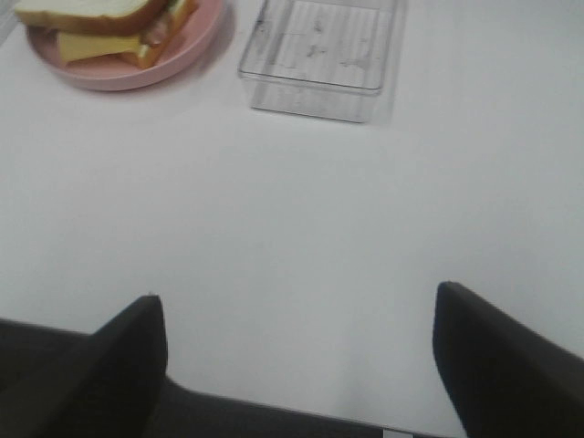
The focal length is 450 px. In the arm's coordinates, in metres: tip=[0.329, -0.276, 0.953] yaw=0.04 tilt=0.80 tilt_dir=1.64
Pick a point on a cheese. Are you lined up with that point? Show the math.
Cheese: at (76, 46)
Where the gripper would land if lowered vertically: (291, 380)
Offset right in the picture: about -0.217 m
Offset up in the picture: about 0.315 m
Picture right, in the arm's axes = (cos(yaw), sin(yaw)) = (cos(0.04), sin(0.04)) = (0.999, 0.040)
Picture up, in the arm's axes = (-sin(yaw), cos(yaw)) = (-0.040, 0.999)
Move = offset right * picture right + offset up * picture up = -0.217 * (0.999, 0.040) + 0.315 * (-0.040, 0.999) = (-0.229, 0.306) m
Goal = tip + move = (0.329, -0.276) + (-0.229, 0.306) = (0.100, 0.030) m
Length of the move = sqrt((-0.229)^2 + 0.306^2) = 0.382 m
Lined up (within 0.02 m)? 0.382 >= 0.02, so no
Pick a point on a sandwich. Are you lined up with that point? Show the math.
Sandwich: at (134, 31)
Where the gripper would land if lowered vertically: (291, 380)
Offset right in the picture: about -0.156 m
Offset up in the picture: about 0.325 m
Picture right, in the arm's axes = (cos(yaw), sin(yaw)) = (cos(0.04), sin(0.04)) = (0.999, 0.040)
Picture up, in the arm's axes = (-sin(yaw), cos(yaw)) = (-0.040, 0.999)
Move = offset right * picture right + offset up * picture up = -0.156 * (0.999, 0.040) + 0.325 * (-0.040, 0.999) = (-0.169, 0.318) m
Goal = tip + move = (0.329, -0.276) + (-0.169, 0.318) = (0.160, 0.042) m
Length of the move = sqrt((-0.169)^2 + 0.318^2) = 0.360 m
Lined up (within 0.02 m)? 0.360 >= 0.02, so no
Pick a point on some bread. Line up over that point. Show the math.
Bread: at (102, 17)
Where the gripper would land if lowered vertically: (291, 380)
Offset right in the picture: about -0.180 m
Offset up in the picture: about 0.322 m
Picture right, in the arm's axes = (cos(yaw), sin(yaw)) = (cos(0.04), sin(0.04)) = (0.999, 0.040)
Picture up, in the arm's axes = (-sin(yaw), cos(yaw)) = (-0.040, 0.999)
Move = offset right * picture right + offset up * picture up = -0.180 * (0.999, 0.040) + 0.322 * (-0.040, 0.999) = (-0.193, 0.314) m
Goal = tip + move = (0.329, -0.276) + (-0.193, 0.314) = (0.136, 0.038) m
Length of the move = sqrt((-0.193)^2 + 0.314^2) = 0.369 m
Lined up before the move (within 0.02 m)? 0.369 >= 0.02, so no
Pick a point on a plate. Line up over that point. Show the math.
Plate: at (104, 73)
Where the gripper would land if lowered vertically: (291, 380)
Offset right in the picture: about -0.191 m
Offset up in the picture: about 0.296 m
Picture right, in the arm's axes = (cos(yaw), sin(yaw)) = (cos(0.04), sin(0.04)) = (0.999, 0.040)
Picture up, in the arm's axes = (-sin(yaw), cos(yaw)) = (-0.040, 0.999)
Move = offset right * picture right + offset up * picture up = -0.191 * (0.999, 0.040) + 0.296 * (-0.040, 0.999) = (-0.203, 0.288) m
Goal = tip + move = (0.329, -0.276) + (-0.203, 0.288) = (0.126, 0.012) m
Length of the move = sqrt((-0.203)^2 + 0.288^2) = 0.352 m
Lined up before the move (within 0.02 m)? 0.352 >= 0.02, so no
